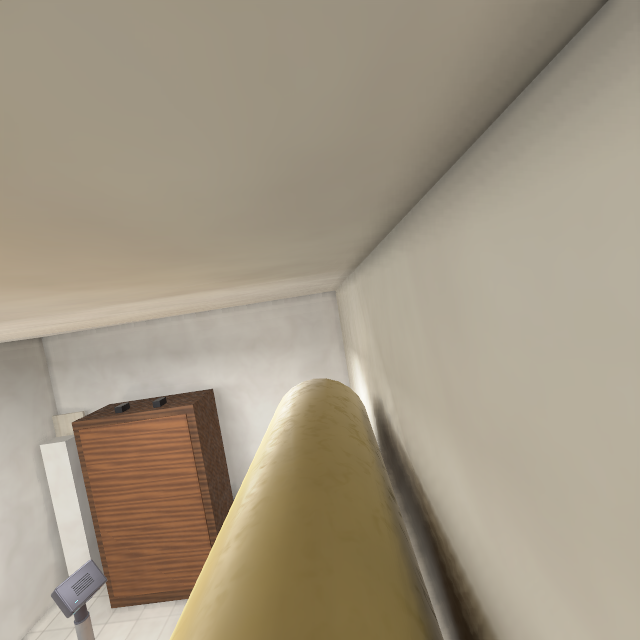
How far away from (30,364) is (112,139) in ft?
14.527

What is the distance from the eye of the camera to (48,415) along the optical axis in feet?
11.321

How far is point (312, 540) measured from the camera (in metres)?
0.330

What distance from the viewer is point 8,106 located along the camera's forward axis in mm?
89

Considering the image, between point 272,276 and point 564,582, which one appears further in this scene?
point 272,276

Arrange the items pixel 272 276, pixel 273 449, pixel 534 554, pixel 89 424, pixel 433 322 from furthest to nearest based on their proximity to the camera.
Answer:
pixel 89 424 → pixel 272 276 → pixel 273 449 → pixel 433 322 → pixel 534 554

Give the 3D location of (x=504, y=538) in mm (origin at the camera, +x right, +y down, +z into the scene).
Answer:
(116, 138, 200)

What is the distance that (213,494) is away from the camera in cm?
300.2

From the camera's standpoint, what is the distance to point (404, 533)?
434 millimetres

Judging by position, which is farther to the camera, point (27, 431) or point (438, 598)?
point (27, 431)

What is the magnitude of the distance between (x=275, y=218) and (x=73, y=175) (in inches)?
5.24

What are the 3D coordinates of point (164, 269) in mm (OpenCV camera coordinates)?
(-194, -63, 395)

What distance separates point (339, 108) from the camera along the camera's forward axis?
11.4 centimetres

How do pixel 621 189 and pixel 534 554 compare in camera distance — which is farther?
pixel 534 554

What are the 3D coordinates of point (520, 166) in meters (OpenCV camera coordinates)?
(0.083, -0.063, 0.130)

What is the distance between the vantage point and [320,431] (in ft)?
1.963

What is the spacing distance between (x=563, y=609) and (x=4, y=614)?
4.576m

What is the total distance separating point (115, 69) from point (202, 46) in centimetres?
2.4

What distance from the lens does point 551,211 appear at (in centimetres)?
11.7

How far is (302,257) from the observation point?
1.584 feet

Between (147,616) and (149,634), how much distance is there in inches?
8.05

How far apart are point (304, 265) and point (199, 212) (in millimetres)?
395

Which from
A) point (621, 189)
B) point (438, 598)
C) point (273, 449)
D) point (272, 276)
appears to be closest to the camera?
point (621, 189)
